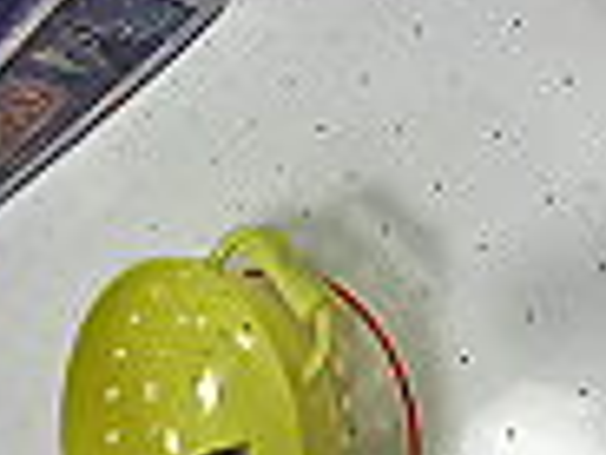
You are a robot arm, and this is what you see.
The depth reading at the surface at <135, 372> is 24.9cm.
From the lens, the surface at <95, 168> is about 31.9cm away.
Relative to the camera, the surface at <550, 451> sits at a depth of 16.9cm.
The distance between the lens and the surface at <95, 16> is 25.3cm.
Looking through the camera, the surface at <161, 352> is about 24.9cm away.
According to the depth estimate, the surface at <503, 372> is 17.9cm from the camera.
